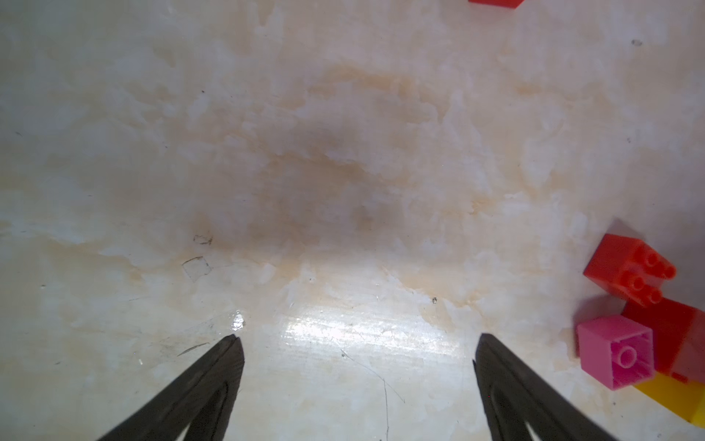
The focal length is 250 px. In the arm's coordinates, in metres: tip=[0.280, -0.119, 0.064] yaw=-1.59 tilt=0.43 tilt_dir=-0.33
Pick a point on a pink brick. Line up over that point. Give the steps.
Pink brick: at (615, 342)
Going straight down, the gripper lands at: (342, 293)
Offset right in the image: about 0.174 m
Offset up in the image: about -0.032 m
Image right, in the arm's axes = (cos(yaw), sin(yaw)) = (cos(-1.59), sin(-1.59)) = (-0.019, -1.000)
Image up, in the arm's axes = (-sin(yaw), cos(yaw)) = (1.000, -0.019)
Move = offset right * image right + offset up * image up = 0.174 * (-0.019, -1.000) + (-0.032) * (1.000, -0.019) = (-0.035, -0.173) m
New position = tip + move = (0.280, -0.119) + (-0.035, -0.173) = (0.245, -0.292) m
Length of the move = sqrt((-0.035)^2 + (-0.173)^2) = 0.177 m
Lined up before the move (within 0.02 m)? 0.177 >= 0.02, so no
